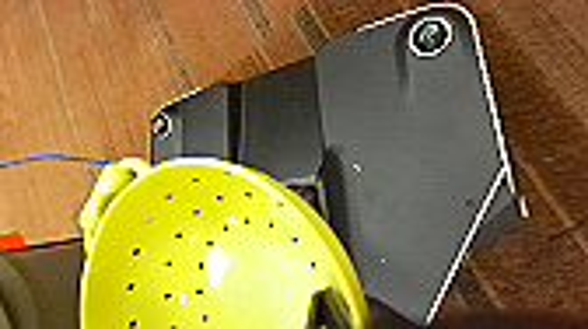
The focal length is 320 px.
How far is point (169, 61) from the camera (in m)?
1.072
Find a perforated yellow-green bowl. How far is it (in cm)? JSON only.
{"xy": [215, 250], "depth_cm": 15.6}
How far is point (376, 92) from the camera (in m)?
0.446
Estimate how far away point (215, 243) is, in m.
0.156
